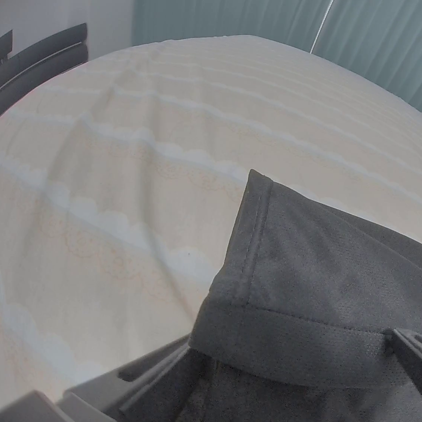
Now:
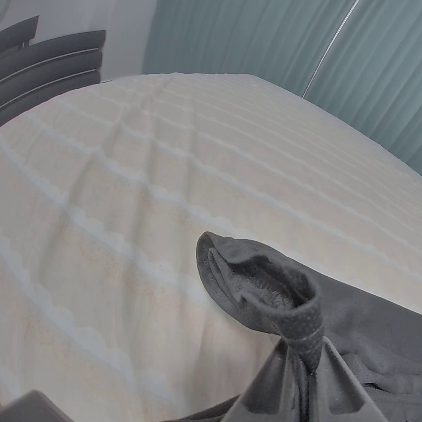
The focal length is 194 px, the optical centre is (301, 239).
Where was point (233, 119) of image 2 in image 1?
[246, 69]
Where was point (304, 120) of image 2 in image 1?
[321, 71]
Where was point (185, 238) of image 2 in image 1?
[218, 209]
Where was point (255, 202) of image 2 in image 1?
[300, 152]
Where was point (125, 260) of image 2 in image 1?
[133, 250]
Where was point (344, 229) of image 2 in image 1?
[402, 184]
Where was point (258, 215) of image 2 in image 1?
[308, 168]
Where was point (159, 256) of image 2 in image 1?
[183, 236]
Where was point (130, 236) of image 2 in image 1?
[136, 214]
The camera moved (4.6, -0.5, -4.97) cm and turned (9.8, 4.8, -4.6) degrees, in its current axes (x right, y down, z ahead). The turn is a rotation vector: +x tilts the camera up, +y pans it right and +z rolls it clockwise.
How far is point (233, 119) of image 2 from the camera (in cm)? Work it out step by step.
Same point in image 1: (246, 69)
Lens distortion: too large to triangulate
Depth by eye ≈ 36.6 cm
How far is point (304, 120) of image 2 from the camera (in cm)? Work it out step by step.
Same point in image 1: (321, 71)
Lens distortion: too large to triangulate
Depth by eye ≈ 61.3 cm
